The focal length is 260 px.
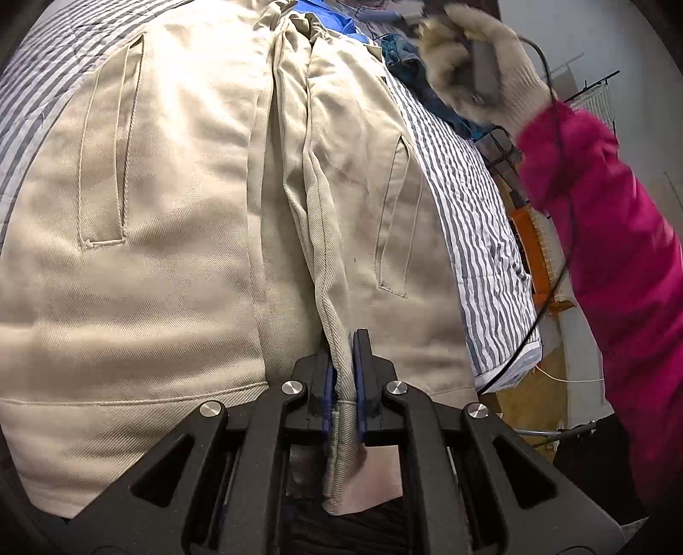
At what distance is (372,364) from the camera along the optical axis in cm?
8.8

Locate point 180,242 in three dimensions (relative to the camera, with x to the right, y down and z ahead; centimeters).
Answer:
(-6.7, -1.2, 9.5)

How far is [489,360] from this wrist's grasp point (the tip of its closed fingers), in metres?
0.22

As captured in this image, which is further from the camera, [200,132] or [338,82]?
[338,82]

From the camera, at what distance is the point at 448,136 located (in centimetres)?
43.5

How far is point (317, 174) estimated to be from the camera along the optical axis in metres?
0.13

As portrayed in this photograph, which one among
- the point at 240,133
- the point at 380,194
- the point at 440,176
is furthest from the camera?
the point at 440,176

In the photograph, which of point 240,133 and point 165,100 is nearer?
point 165,100

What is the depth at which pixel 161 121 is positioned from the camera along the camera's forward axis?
0.10 metres

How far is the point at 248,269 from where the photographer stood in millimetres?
112

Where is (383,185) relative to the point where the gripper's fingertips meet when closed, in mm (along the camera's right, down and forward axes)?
(29, -92, 38)

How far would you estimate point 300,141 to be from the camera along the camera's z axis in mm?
142

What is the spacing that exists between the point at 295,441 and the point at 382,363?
0.134ft

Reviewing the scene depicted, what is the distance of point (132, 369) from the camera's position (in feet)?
0.21

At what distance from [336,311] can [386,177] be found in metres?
0.11

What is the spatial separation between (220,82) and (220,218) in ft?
0.37

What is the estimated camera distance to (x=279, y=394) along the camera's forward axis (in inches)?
2.79

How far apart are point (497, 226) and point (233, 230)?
0.43 metres

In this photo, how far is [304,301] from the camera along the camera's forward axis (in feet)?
0.38

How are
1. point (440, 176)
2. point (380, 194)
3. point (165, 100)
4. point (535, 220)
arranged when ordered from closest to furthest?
point (165, 100)
point (380, 194)
point (440, 176)
point (535, 220)

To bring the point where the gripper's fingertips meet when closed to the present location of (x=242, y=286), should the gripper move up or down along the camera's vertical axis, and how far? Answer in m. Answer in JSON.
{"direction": "up", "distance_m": 0.028}

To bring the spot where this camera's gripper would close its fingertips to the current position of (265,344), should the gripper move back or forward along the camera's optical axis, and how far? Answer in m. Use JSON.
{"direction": "back", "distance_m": 0.026}

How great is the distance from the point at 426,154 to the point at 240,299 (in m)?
0.32

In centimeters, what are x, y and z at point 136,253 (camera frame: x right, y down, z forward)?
(-8.0, -0.7, 8.0)

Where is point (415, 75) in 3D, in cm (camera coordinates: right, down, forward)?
(15.3, -40.3, 41.4)

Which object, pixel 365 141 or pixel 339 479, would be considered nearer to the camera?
pixel 339 479
